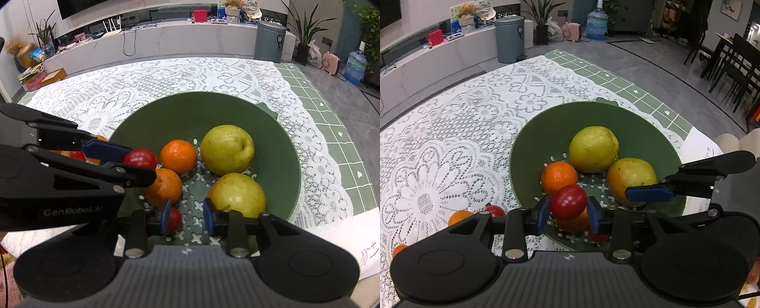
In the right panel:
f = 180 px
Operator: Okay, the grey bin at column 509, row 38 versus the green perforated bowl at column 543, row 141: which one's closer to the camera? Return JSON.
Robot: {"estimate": "green perforated bowl"}
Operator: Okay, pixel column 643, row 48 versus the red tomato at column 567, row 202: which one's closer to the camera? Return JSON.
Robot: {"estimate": "red tomato at column 567, row 202"}
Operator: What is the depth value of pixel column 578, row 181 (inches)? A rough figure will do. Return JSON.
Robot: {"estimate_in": 10}
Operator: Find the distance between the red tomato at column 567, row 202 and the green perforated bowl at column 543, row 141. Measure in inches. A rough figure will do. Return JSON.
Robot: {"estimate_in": 4}
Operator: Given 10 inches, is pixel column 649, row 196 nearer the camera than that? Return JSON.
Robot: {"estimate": true}
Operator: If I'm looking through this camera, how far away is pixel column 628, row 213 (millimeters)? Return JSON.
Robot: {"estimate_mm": 98}
